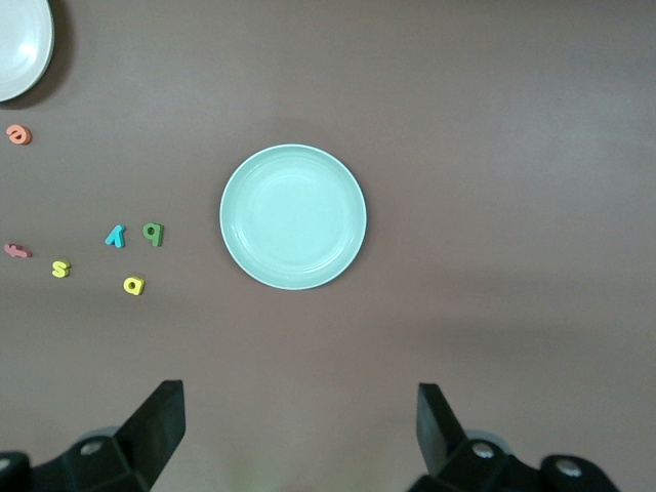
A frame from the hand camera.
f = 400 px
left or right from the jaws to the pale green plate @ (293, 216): left
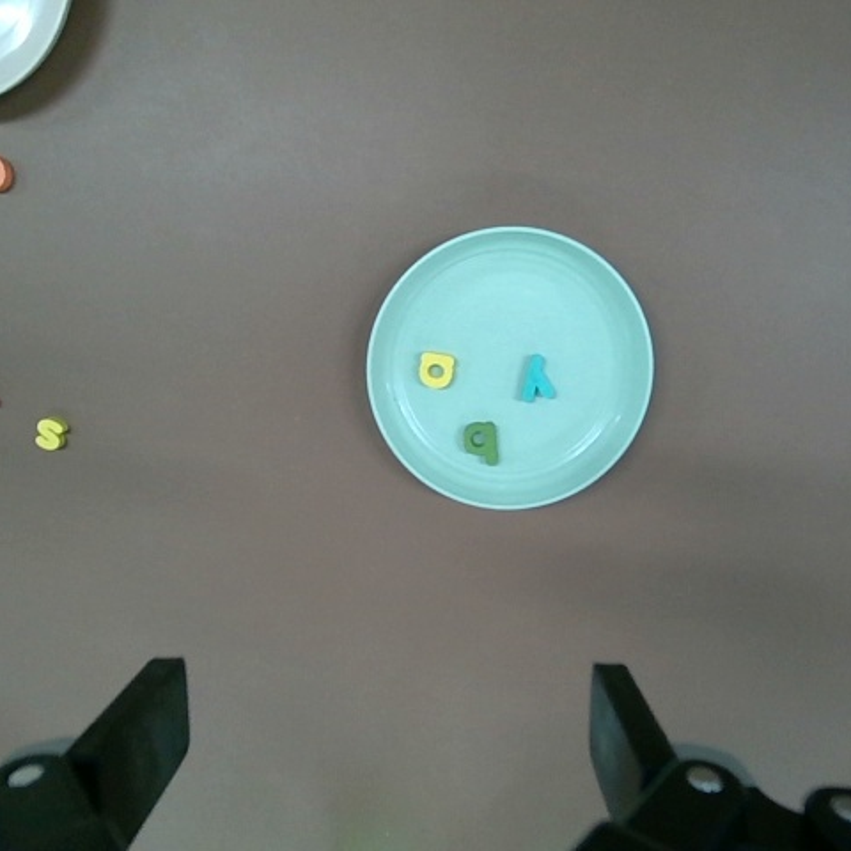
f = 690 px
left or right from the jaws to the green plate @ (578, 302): right
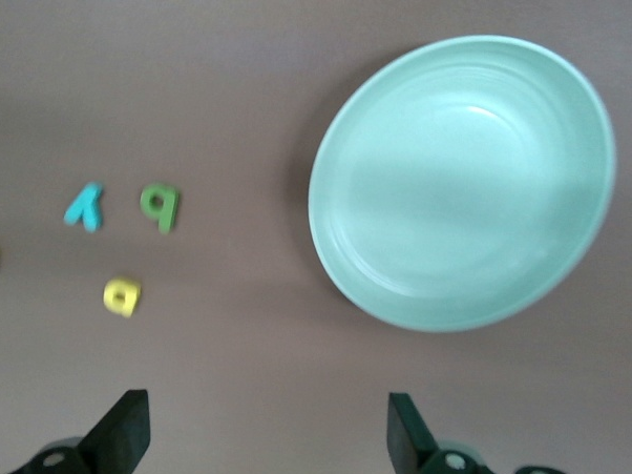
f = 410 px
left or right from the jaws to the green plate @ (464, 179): right
